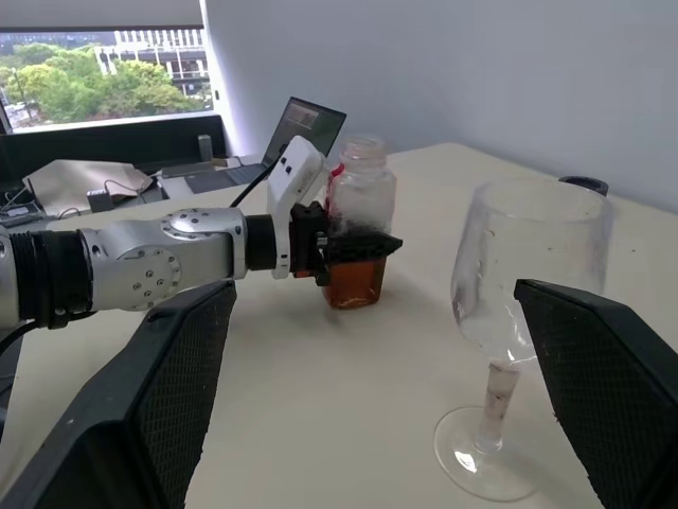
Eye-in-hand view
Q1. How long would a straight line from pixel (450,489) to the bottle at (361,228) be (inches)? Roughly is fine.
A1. Roughly 8 inches.

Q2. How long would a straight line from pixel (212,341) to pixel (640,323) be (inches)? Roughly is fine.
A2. Roughly 3 inches.

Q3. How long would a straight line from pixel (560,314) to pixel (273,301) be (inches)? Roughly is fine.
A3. Roughly 13 inches.

